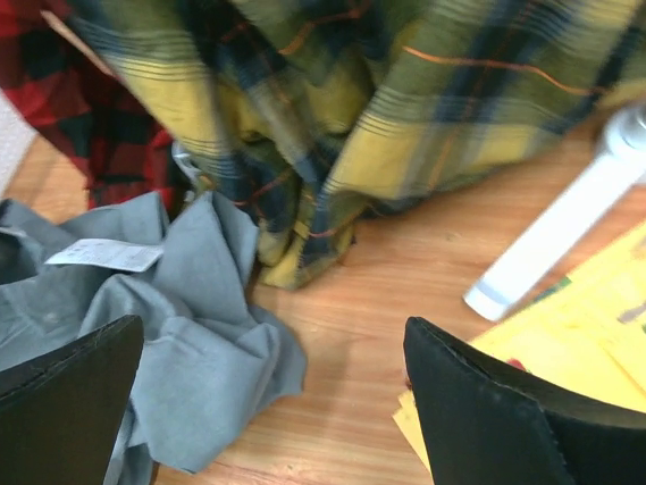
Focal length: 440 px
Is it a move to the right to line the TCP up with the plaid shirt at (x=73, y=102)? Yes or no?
no
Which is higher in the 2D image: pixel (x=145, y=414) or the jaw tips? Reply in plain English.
The jaw tips are higher in the 2D image.
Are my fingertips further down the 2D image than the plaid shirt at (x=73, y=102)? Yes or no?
Yes.
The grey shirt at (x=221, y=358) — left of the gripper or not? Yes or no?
yes
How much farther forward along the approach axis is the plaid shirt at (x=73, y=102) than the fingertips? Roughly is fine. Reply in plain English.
10 inches in the pointing direction.
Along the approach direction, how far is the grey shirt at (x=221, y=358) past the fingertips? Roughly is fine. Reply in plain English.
That'd be 2 inches.
